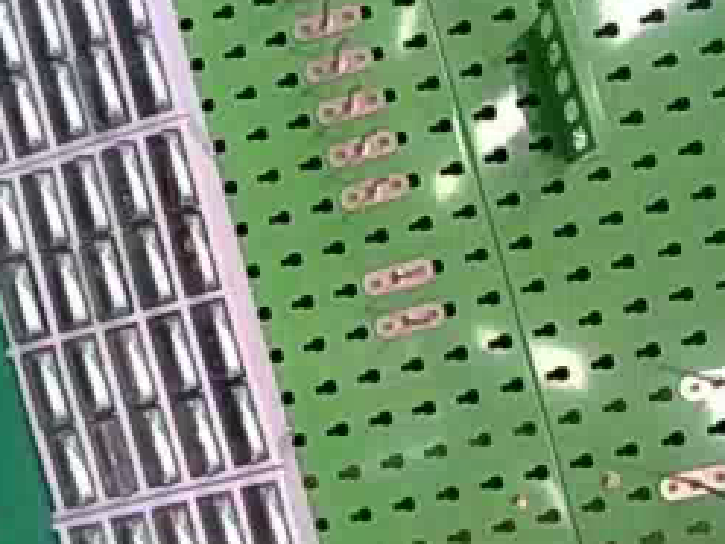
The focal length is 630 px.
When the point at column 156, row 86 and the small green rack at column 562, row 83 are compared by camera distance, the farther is the small green rack at column 562, row 83.
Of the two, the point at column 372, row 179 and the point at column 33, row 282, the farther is the point at column 372, row 179.
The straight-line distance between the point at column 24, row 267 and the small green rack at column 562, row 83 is 568 mm.
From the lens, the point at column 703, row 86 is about 751 mm away.
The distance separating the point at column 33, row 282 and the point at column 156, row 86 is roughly 216 mm.
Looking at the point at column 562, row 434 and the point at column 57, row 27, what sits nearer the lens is the point at column 57, row 27.
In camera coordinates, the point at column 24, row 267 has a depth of 550 mm.
